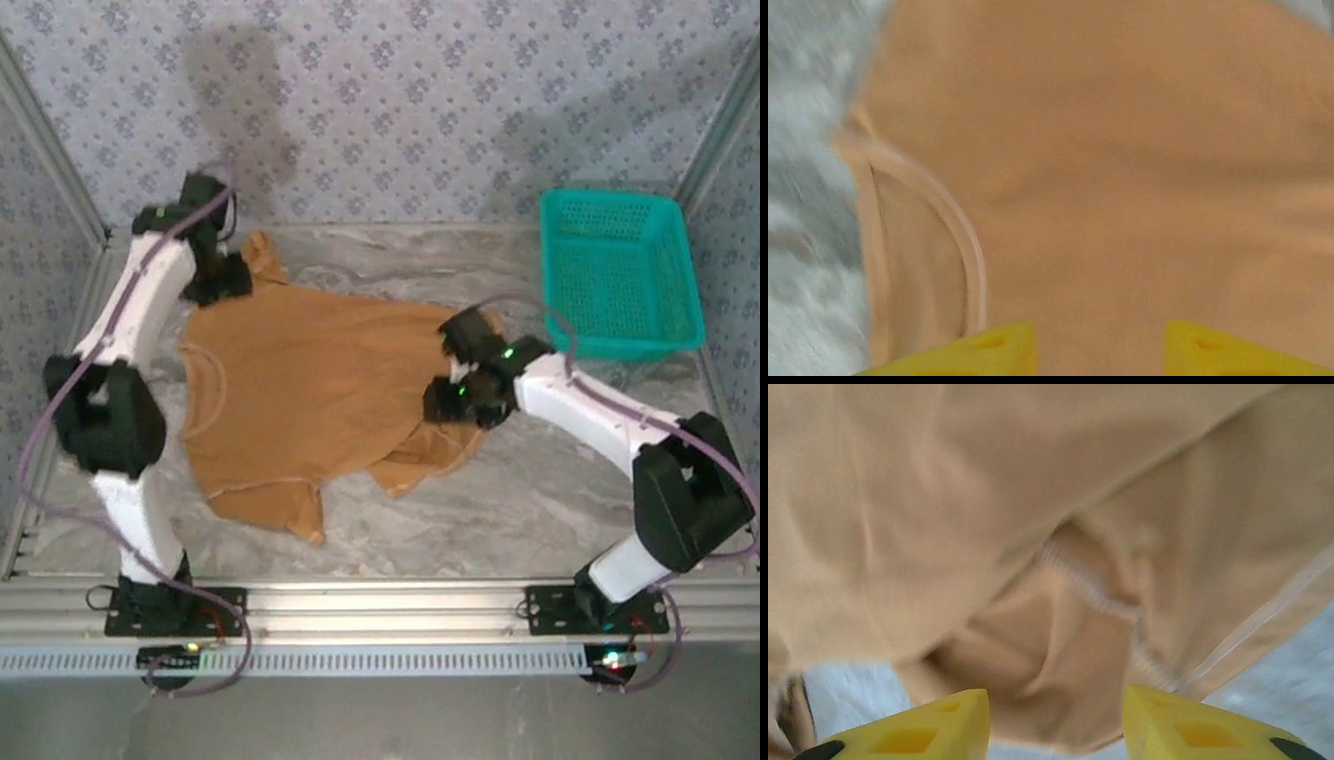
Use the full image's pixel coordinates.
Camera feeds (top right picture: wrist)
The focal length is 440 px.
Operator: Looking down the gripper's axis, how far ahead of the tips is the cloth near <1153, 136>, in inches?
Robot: 6.8 inches
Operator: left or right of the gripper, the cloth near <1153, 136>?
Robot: right
